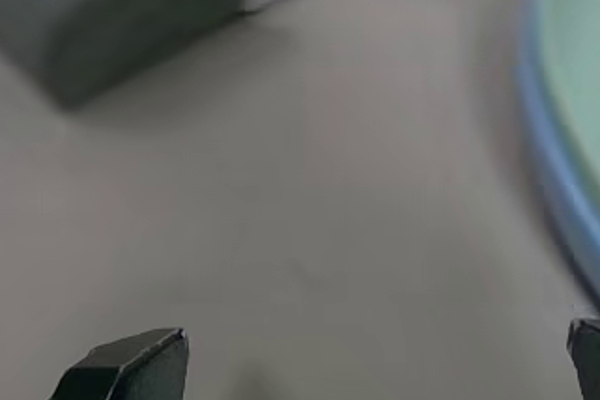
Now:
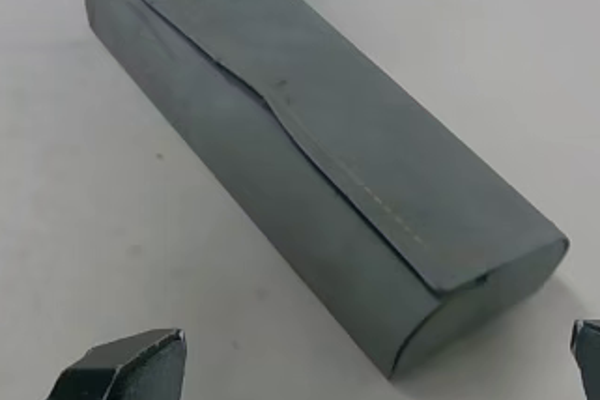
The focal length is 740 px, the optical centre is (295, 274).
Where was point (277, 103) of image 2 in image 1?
out of view
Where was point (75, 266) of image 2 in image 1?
out of view
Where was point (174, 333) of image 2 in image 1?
on the gripper
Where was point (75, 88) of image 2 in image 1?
out of view
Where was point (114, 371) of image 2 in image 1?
on the gripper
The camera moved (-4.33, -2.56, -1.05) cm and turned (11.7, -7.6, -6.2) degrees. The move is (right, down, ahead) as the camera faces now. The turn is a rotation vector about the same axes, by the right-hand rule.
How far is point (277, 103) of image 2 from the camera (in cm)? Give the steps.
In image 1: out of view, so can't triangulate
Depth ≈ 17.4 cm
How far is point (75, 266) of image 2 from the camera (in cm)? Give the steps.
In image 1: out of view, so can't triangulate
Depth ≈ 16.9 cm
